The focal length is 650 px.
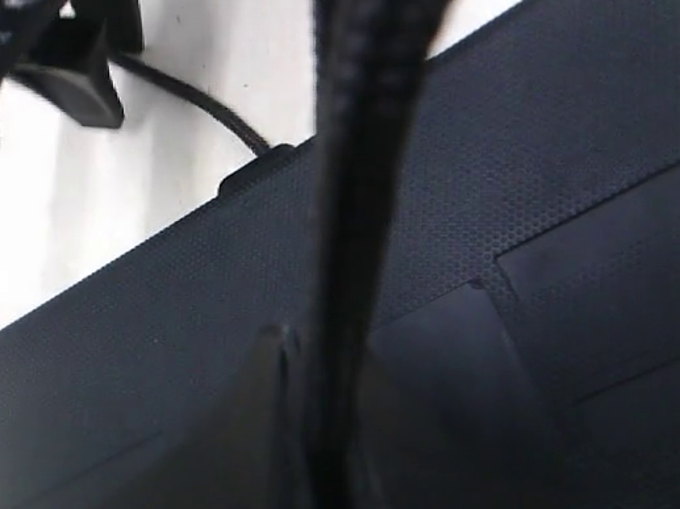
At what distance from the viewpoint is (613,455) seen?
0.462 ft

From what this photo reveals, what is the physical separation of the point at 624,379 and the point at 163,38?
25.4 centimetres

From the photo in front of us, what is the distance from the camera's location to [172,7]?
306 millimetres

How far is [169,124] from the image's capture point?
0.961 ft

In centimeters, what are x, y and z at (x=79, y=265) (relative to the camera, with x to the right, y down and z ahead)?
(-12.4, 0.5, 30.3)

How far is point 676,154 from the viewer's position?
14.6 cm

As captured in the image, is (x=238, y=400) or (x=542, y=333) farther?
(x=542, y=333)

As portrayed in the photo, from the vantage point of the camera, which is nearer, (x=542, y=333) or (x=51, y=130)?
(x=542, y=333)

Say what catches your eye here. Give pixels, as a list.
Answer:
- black cord (359,196)

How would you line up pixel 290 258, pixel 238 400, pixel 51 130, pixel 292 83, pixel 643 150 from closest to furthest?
pixel 238 400 → pixel 643 150 → pixel 290 258 → pixel 292 83 → pixel 51 130

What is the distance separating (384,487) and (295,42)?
0.777 feet

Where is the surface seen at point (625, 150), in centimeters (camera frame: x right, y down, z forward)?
(6.5, -2.4, 15.1)

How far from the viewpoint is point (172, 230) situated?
7.78 inches

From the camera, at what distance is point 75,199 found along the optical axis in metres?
0.311

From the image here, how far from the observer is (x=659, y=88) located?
5.91 inches

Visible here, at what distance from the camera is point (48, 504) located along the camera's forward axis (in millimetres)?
197

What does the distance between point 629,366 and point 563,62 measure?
0.073 metres

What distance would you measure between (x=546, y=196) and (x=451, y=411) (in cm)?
5.6
